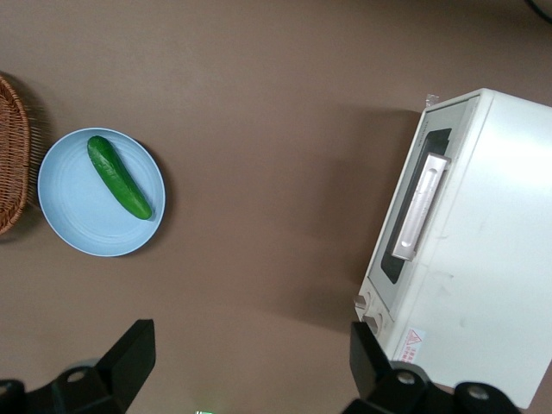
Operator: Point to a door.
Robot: (412, 216)
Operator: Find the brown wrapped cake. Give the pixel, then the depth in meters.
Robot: no brown wrapped cake in view
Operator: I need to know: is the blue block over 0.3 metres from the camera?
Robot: no blue block visible
